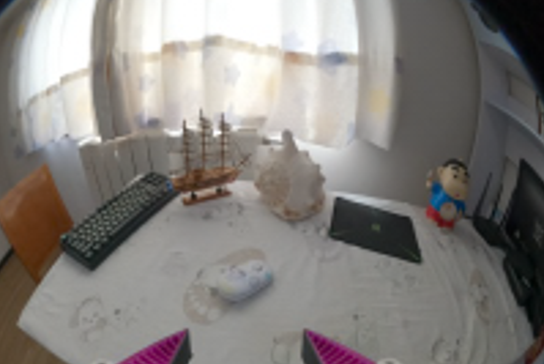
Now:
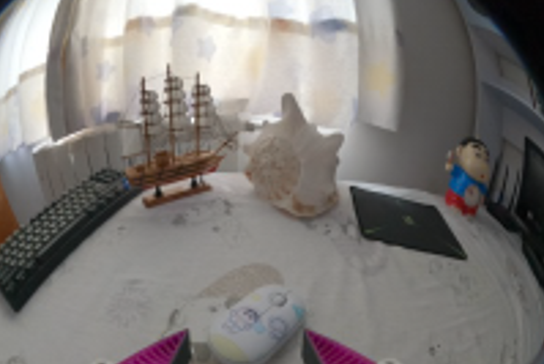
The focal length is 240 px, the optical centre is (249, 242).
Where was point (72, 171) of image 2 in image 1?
[116, 164]
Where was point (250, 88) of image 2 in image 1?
[267, 109]
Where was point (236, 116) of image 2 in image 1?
[255, 132]
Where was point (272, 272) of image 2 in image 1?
[260, 253]
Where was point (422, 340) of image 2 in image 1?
[349, 308]
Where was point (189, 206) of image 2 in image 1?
[215, 206]
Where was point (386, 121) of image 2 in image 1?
[381, 141]
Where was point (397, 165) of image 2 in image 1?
[392, 177]
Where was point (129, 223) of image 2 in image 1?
[173, 215]
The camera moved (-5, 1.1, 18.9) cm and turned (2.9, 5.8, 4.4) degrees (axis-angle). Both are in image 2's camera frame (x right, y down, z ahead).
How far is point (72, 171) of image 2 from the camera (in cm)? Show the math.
In image 1: (116, 164)
Lens distortion: too large to triangulate
Depth ~ 65.4 cm
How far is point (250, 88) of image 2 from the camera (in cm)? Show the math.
In image 1: (267, 109)
Lens distortion: too large to triangulate
Depth ~ 59.5 cm
